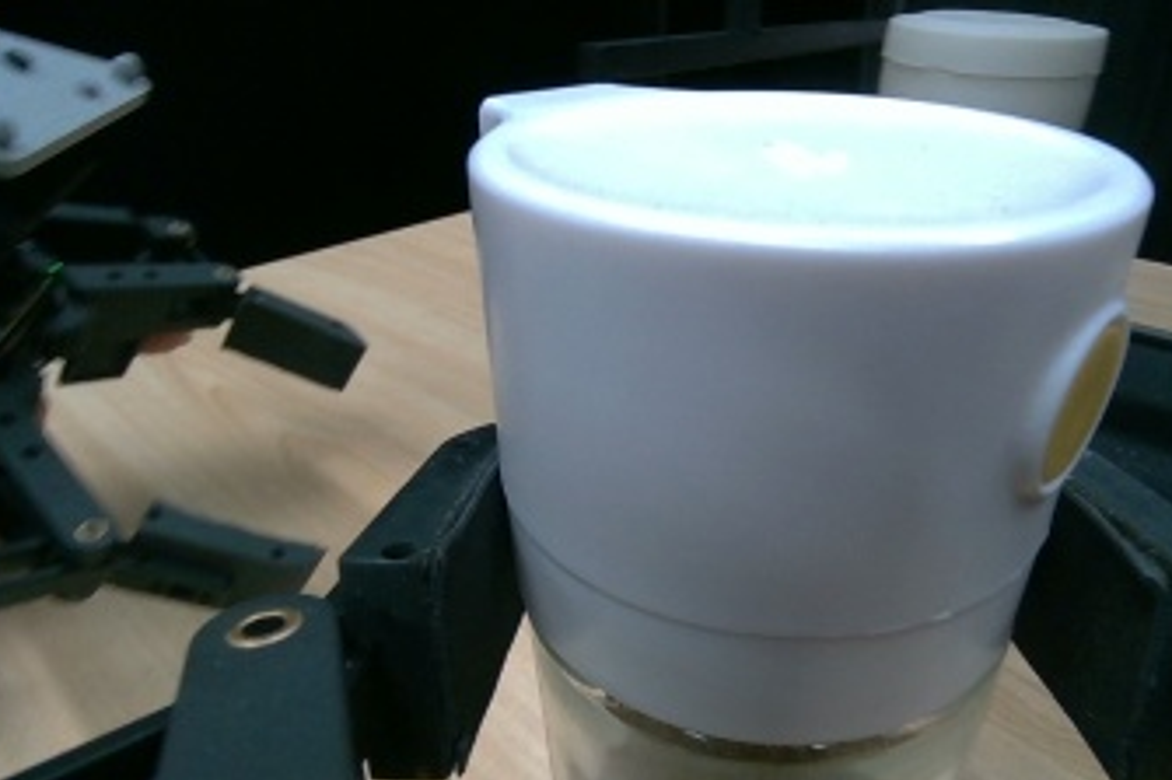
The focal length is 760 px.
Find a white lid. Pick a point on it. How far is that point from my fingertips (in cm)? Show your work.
Where the fingertips would meet: at (751, 464), depth ≈ 11.2 cm
White lid: at (1009, 43), depth ≈ 18.6 cm
Forward = object depth - fingertip depth = 18.6 - 11.2 = 7.4 cm
Right of the fingertips ≈ 6.9 cm
Down from the fingertips ≈ -9.9 cm
Total distance = √(forward² + right² + down²) = √(7.4² + 6.9² + (-9.9)²) = 14.2 cm
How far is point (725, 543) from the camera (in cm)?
5.1
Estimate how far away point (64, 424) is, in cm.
29.5
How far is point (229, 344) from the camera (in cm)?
24.3
